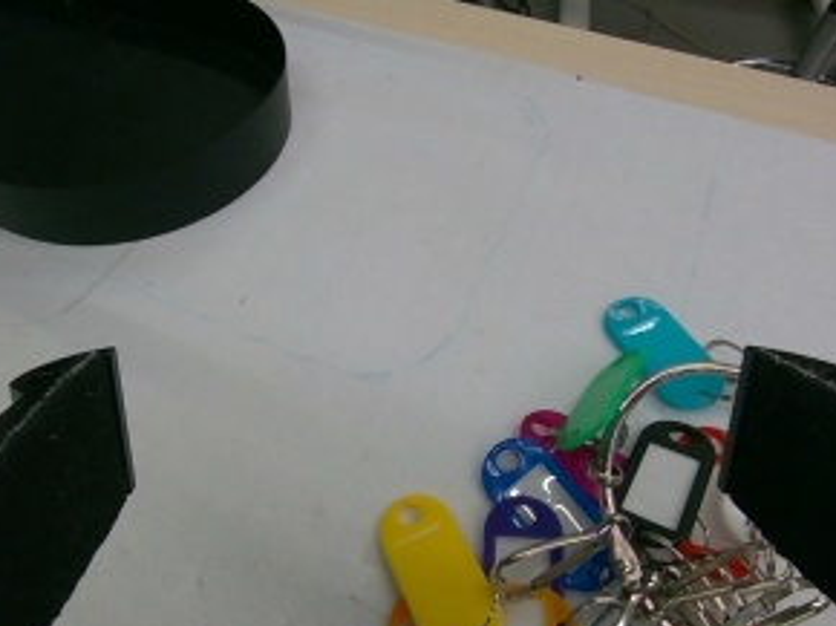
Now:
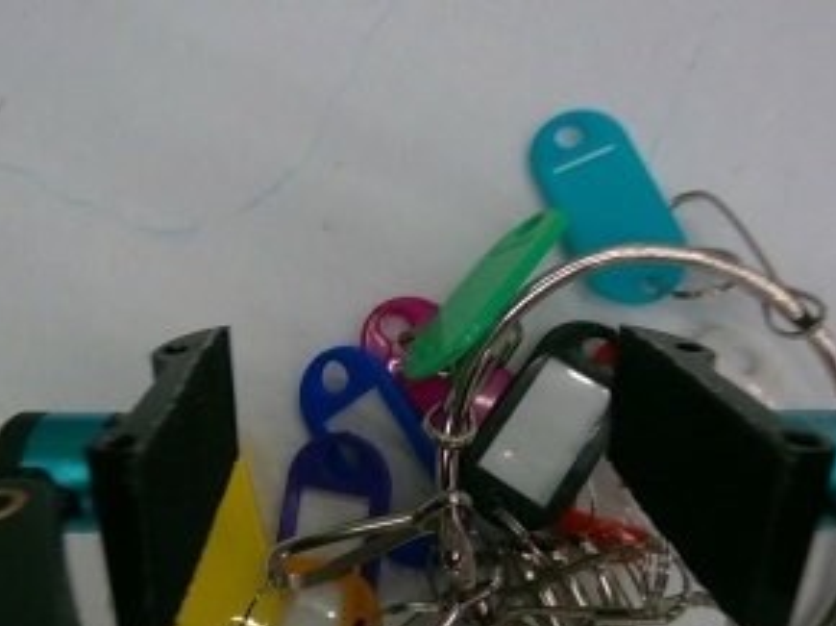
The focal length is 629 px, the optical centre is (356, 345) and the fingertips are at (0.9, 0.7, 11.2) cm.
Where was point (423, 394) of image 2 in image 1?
[577, 461]
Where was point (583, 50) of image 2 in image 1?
[623, 264]
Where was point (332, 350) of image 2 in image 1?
[503, 442]
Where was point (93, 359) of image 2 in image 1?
[326, 459]
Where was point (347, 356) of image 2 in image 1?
[514, 444]
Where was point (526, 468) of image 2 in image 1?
[655, 508]
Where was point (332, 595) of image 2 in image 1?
[535, 607]
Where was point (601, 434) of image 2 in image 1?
[702, 482]
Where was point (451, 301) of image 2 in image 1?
[577, 408]
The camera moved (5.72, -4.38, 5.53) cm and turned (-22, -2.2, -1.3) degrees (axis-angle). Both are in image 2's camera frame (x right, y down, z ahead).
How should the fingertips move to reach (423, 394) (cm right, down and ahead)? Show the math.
In image 1: (577, 461)
Lens distortion: small
Without the rotation = (577, 461) rotated by (22, 2.2, 1.3) degrees = (605, 222)
Parallax in x = 605 - 423 = 182 px
Pixels from centre = 605 - 356 = 249 px
Depth = (focal length * move right - pixels from centre * move ahead) / parallax = (629 * 5.72 - 249 * 5.53) / 182 = (3597.88 - 1376.97) / 182 = 2220.91 / 182 = 12.2 cm
Right of the camera = (x - centre x) * depth / focal length = (423 - 356) * 12.2 / 629 = 1.3 cm
Down from the camera = (y - centre y) * depth / focal length = (394 - 345) * 12.2 / 629 = 1.0 cm
Offset = (right, down, depth) - fingertips = (1.3, 1.0, 12.2) - (0.9, 0.7, 11.2) = (0.4, 0.3, 1.0) cm
Between the fingers? maybe
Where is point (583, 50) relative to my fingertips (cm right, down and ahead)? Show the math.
In image 1: (623, 264)
Lens distortion: small
Without the rotation = (623, 264) rotated by (22, 2.2, 1.3) degrees = (696, -5)
Parallax in x = 696 - 583 = 113 px
Pixels from centre = 696 - 356 = 340 px
Depth = (focal length * move right - pixels from centre * move ahead) / parallax = (629 * 5.72 - 340 * 5.53) / 113 = (3597.88 - 1880.2) / 113 = 1717.68 / 113 = 15.2 cm
Right of the camera = (x - centre x) * depth / focal length = (583 - 356) * 15.2 / 629 = 5.5 cm
Down from the camera = (y - centre y) * depth / focal length = (50 - 345) * 15.2 / 629 = -7.1 cm
Offset = (right, down, depth) - fingertips = (5.5, -7.1, 15.2) - (0.9, 0.7, 11.2) = (4.6, -7.8, 4.0) cm
Between the fingers? no
